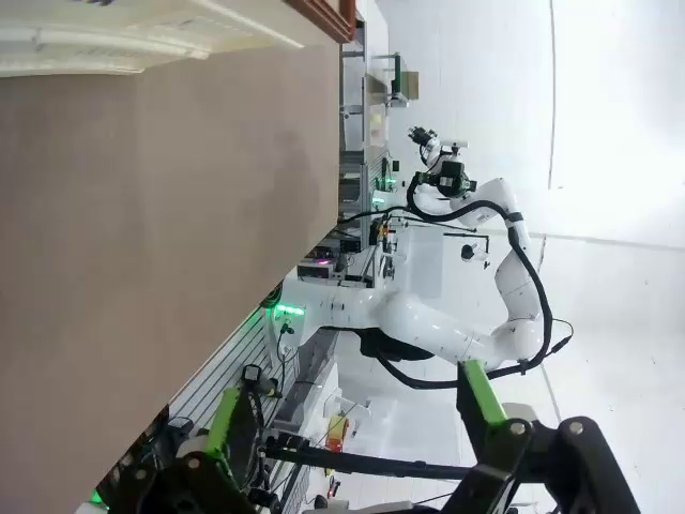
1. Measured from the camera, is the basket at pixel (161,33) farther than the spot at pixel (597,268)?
No
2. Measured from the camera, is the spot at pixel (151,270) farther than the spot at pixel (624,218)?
No
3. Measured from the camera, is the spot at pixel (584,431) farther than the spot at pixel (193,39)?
No
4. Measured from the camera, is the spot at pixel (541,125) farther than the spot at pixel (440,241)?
Yes
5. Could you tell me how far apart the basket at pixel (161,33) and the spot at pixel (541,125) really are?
4.68 m
